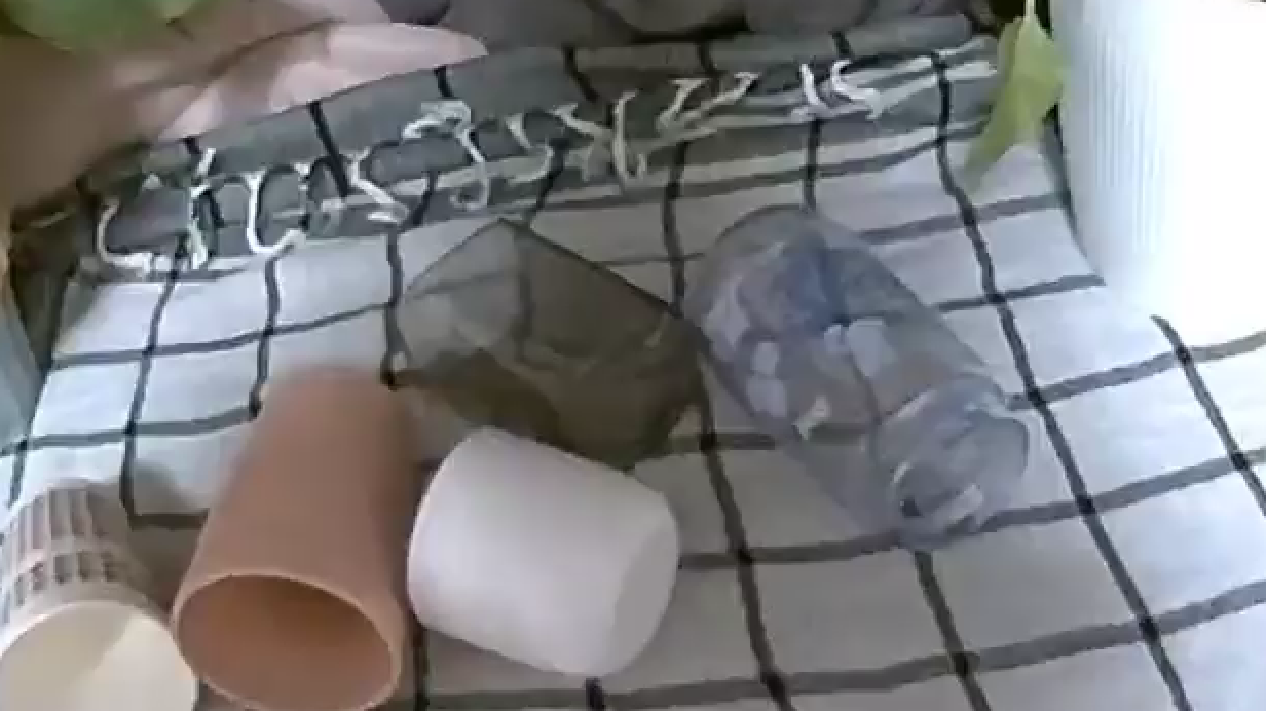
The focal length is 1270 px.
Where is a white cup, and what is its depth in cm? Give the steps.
Position in the image: (545, 557)
Edges: (418, 514), (668, 602)
Apparent size = sqrt((668 - 418)^2 + (602 - 514)^2) = 265 px
True size ≈ 8.0 cm
Depth = focal length * true size / apparent size = 1270 * 8.0 / 265 = 38.3 cm
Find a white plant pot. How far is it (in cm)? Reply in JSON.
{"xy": [1219, 120], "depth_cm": 39.6}
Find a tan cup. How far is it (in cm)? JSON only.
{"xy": [305, 640], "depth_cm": 40.2}
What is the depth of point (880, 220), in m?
0.539
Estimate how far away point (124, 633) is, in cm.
36.7
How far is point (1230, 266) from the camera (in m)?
0.451
